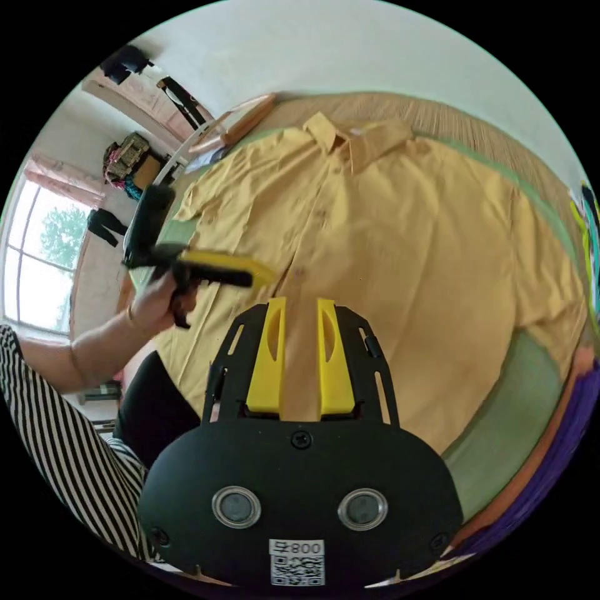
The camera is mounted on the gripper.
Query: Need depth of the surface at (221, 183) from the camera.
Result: 40.1 cm
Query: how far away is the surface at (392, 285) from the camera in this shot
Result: 20.4 cm
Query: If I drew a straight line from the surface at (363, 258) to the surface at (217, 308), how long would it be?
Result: 26.4 cm
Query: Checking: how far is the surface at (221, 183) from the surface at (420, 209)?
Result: 49.7 cm
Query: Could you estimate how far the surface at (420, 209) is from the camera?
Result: 20.5 cm
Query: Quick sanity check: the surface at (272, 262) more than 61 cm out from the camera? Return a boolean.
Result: False
